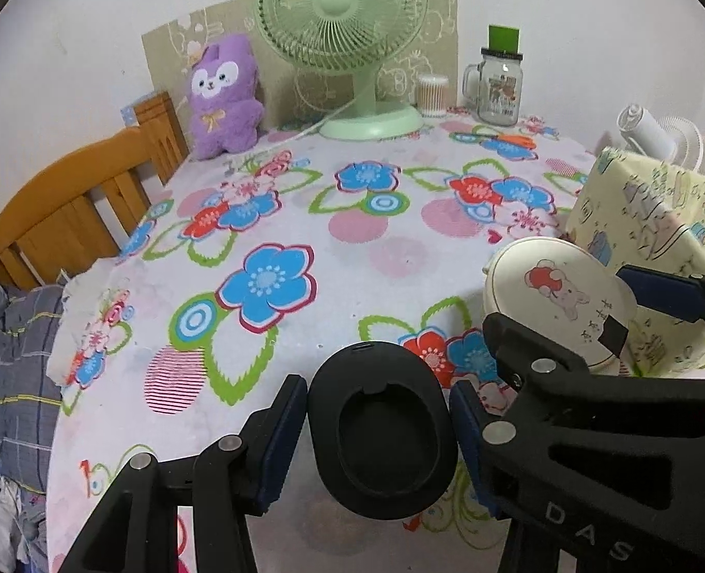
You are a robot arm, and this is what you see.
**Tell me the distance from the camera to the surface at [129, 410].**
Close to 178 millimeters.

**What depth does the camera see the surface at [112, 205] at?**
Roughly 564 millimeters.

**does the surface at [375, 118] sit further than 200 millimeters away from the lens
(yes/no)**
Yes

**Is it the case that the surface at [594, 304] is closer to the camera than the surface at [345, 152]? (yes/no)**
Yes

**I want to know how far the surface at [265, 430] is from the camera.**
84 millimeters, roughly.

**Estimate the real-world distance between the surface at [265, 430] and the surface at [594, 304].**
Somewhere around 140 millimeters.

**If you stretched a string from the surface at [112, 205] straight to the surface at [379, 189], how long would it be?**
I get 639 millimeters.

